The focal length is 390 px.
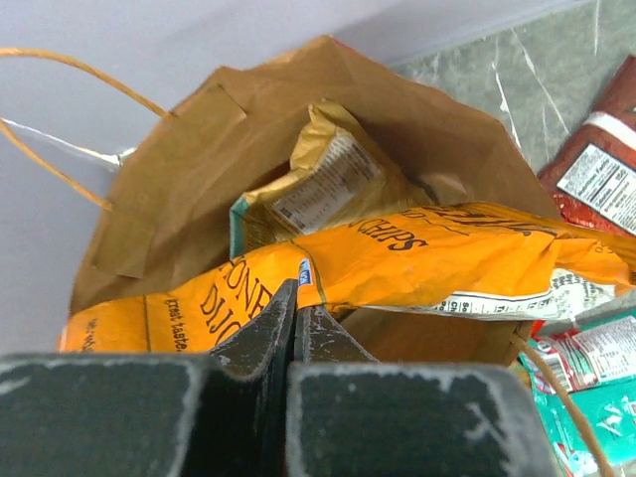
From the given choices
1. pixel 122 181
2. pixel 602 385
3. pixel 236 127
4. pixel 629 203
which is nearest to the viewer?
pixel 122 181

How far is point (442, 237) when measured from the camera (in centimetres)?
14.0

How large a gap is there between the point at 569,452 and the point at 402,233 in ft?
1.203

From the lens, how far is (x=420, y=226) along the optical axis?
0.153 meters

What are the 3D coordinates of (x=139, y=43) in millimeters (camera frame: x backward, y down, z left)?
(-364, -187, 168)

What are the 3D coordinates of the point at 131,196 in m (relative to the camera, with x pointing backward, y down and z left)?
(-0.264, -0.030, 0.126)

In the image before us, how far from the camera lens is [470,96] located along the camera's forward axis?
1.498ft

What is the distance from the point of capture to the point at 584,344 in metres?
0.377

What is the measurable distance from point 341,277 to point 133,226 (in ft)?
0.659

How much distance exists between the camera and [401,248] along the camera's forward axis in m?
0.136

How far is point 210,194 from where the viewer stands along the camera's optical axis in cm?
31.3

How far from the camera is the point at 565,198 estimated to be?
1.328 ft

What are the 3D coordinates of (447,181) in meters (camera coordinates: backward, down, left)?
(-0.392, -0.060, -0.132)

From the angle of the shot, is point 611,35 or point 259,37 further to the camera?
point 611,35

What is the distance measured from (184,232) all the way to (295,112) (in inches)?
5.17

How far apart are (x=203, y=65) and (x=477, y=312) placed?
0.398 meters

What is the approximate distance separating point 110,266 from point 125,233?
0.025 meters

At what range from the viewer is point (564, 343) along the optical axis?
0.383 m

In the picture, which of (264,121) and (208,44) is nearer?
(264,121)

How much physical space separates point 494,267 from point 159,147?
0.736 feet

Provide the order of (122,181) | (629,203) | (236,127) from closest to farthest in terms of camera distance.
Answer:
(122,181) < (236,127) < (629,203)

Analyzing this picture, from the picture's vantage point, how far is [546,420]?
1.245 ft

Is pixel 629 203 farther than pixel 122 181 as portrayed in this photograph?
Yes
